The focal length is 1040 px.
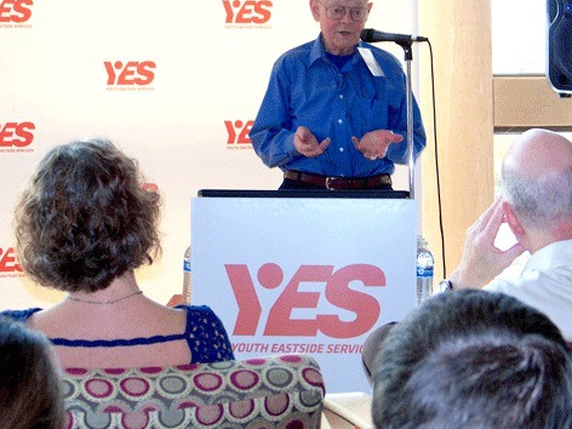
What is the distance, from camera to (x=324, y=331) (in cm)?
277

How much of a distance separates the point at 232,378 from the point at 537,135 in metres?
1.07

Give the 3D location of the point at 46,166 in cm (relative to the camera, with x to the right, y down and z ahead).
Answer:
(-44, -9, 190)

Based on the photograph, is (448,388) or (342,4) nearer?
(448,388)

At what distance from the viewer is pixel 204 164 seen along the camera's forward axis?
492 centimetres

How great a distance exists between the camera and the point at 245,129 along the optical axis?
4.93m

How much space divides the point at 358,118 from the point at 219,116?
984mm

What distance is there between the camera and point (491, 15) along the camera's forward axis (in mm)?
5348

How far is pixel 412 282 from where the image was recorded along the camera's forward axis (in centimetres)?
281

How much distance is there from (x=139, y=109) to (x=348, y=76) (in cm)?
118

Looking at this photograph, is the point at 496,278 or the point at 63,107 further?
the point at 63,107

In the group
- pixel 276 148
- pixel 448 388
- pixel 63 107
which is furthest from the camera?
pixel 63 107

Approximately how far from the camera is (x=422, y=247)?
3.12 m

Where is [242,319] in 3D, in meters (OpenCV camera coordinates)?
(-0.11, 0.28, 2.77)

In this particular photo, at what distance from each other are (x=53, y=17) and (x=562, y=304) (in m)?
3.52

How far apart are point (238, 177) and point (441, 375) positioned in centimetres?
416

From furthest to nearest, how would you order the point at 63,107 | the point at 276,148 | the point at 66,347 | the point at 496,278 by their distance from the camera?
1. the point at 63,107
2. the point at 276,148
3. the point at 496,278
4. the point at 66,347

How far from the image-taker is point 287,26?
4.92 m

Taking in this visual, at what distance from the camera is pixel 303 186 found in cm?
397

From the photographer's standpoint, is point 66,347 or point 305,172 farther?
point 305,172

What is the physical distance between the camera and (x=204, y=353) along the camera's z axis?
1764 millimetres

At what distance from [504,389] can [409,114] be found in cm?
279

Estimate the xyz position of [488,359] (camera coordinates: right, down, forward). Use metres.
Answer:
(0.16, 0.11, 0.81)
